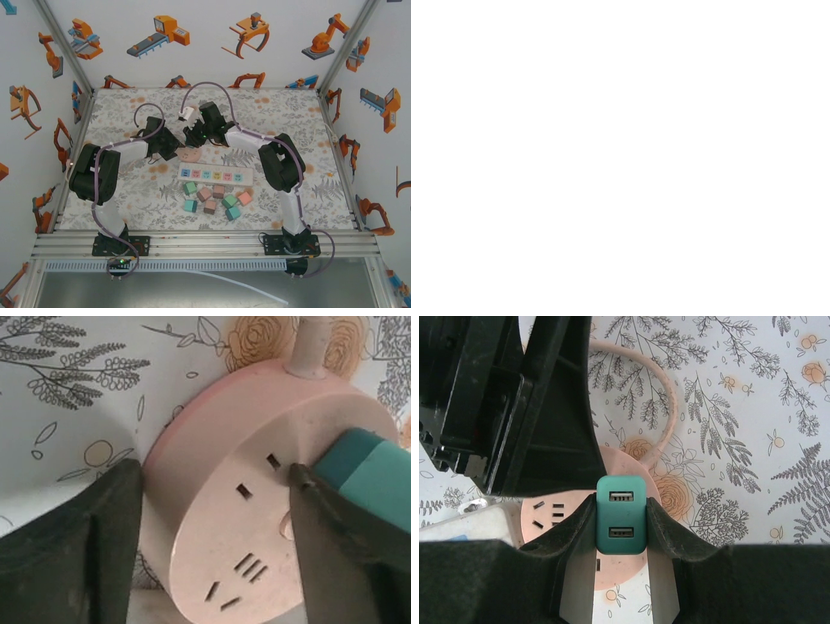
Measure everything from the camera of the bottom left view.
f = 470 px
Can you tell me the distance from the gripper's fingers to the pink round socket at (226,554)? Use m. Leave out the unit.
0.028

